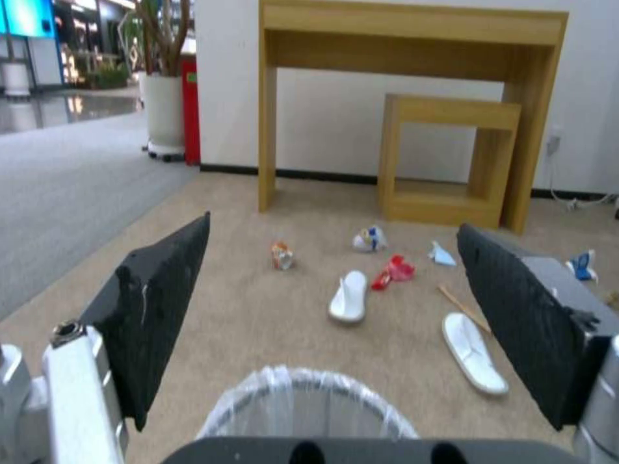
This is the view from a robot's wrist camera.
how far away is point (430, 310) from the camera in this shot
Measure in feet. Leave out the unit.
3.2
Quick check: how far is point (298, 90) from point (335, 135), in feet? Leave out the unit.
1.1
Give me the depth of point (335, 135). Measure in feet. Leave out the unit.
6.8
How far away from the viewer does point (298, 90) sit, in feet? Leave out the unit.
6.7
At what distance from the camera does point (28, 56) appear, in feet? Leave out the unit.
18.2
